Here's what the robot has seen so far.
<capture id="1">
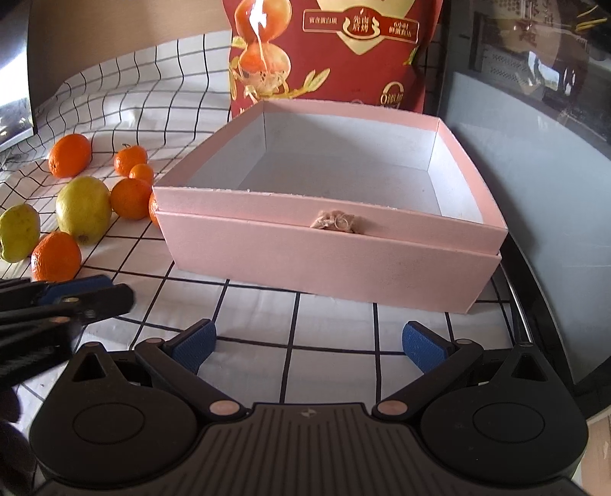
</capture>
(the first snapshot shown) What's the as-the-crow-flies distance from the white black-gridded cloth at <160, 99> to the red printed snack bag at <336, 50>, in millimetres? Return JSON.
{"answer_mm": 282}
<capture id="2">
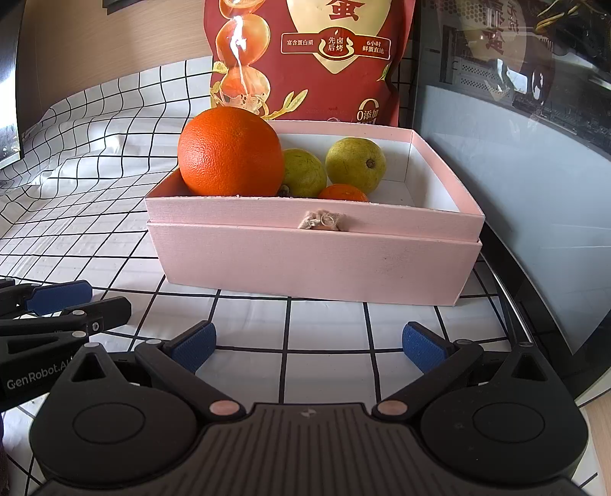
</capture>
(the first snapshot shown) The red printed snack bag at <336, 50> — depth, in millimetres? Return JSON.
{"answer_mm": 233}
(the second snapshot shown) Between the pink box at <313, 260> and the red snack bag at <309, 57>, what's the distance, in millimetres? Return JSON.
{"answer_mm": 237}
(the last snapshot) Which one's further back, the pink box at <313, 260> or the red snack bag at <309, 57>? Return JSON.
{"answer": "red snack bag"}
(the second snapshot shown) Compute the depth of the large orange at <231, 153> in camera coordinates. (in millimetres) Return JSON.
{"answer_mm": 153}
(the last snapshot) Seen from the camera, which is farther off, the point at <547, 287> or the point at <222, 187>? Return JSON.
{"answer": "point at <222, 187>"}
